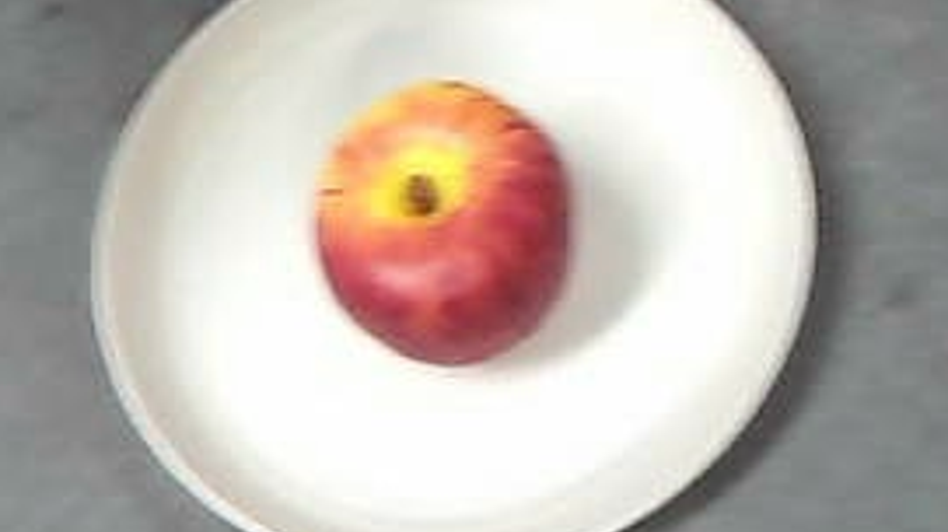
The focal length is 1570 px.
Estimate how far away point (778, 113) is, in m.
0.441
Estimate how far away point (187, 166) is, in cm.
47.7
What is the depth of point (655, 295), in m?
0.448
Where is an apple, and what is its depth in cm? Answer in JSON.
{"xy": [442, 222], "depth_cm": 40.5}
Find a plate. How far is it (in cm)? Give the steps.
Location: (295, 393)
Edges: (92, 250), (816, 250)
Apparent size = 816 - 92 = 724 px
Physical size: about 20.5 cm
Depth = focal length * physical size / apparent size = 1570 * 20.5 / 724 = 44.5 cm
